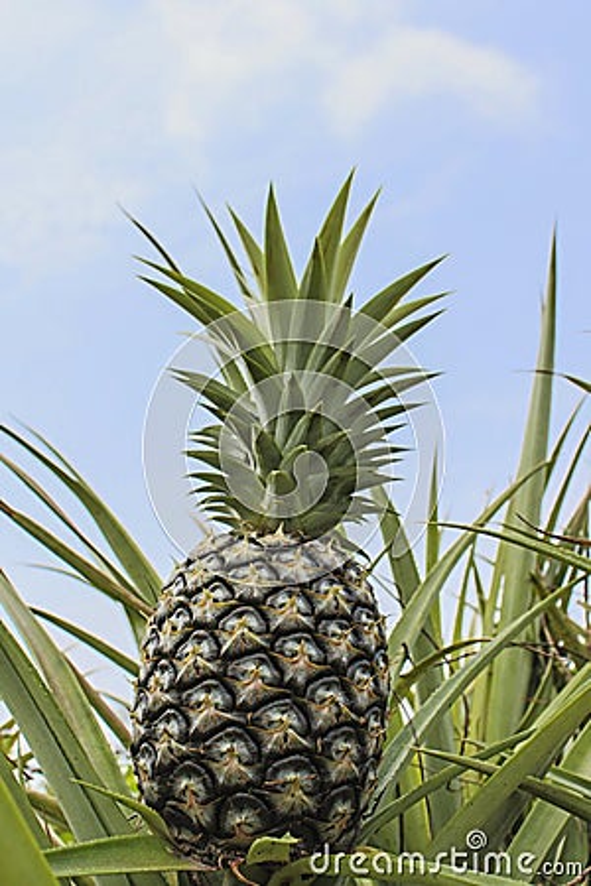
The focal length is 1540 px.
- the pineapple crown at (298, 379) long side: 19 cm
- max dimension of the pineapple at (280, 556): 32 cm
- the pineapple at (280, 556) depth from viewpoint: 74 cm
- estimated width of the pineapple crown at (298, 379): 13 cm
